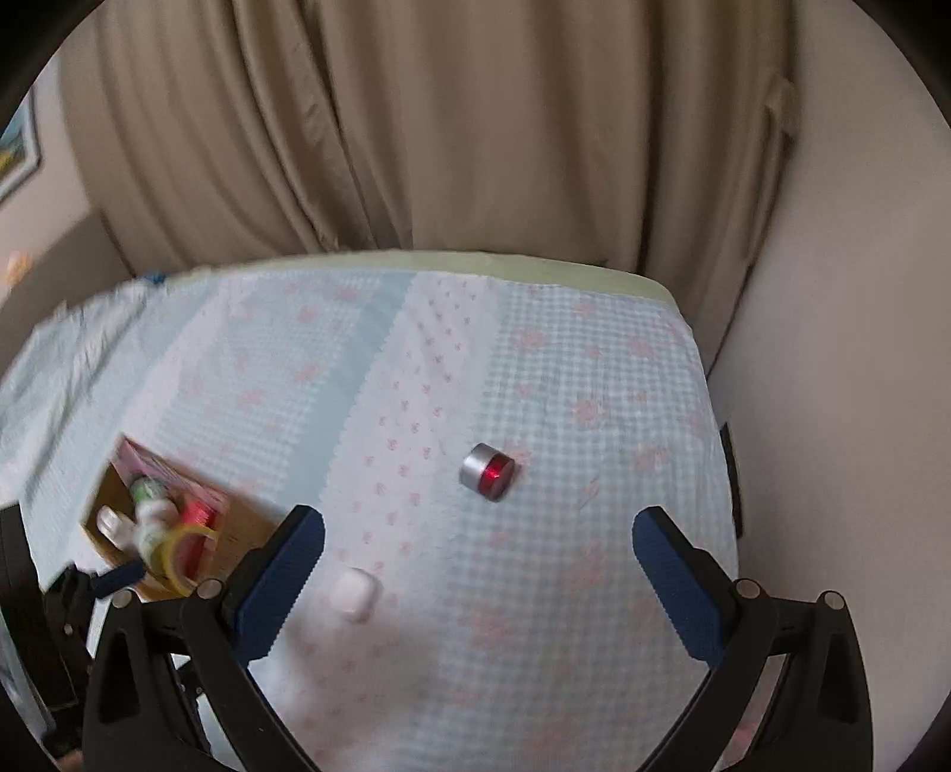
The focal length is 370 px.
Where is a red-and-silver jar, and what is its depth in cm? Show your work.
Pixel: (487, 471)
Endpoints: (474, 492), (499, 451)
Size in the image = √((499 − 474)² + (492 − 451)²) = 48 px
Real size ≈ 5.2 cm
Distance = focal length × real size / size in the image = 370 × 5.2 / 48 = 40.1 cm
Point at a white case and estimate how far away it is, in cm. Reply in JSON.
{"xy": [355, 594], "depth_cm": 34.3}
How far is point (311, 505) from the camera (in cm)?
41.1
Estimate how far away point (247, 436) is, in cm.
47.4
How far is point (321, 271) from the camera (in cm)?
72.8
